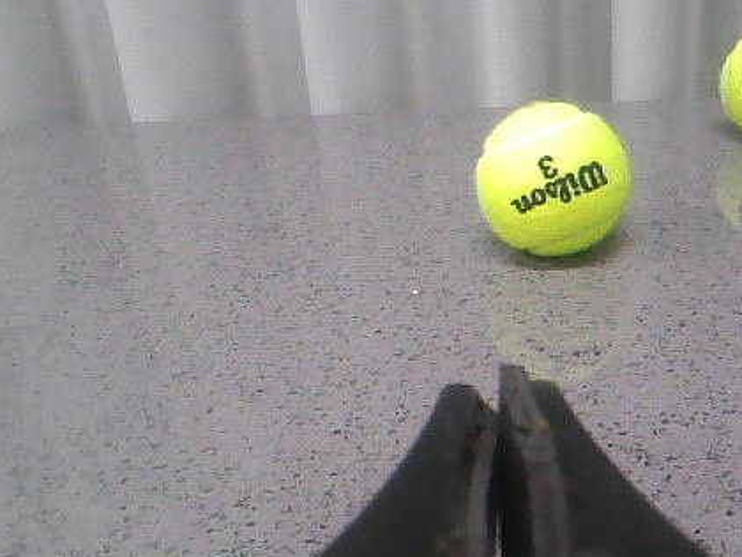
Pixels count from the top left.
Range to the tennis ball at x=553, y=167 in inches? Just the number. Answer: 14.0
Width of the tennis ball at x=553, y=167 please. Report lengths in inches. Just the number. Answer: 2.5
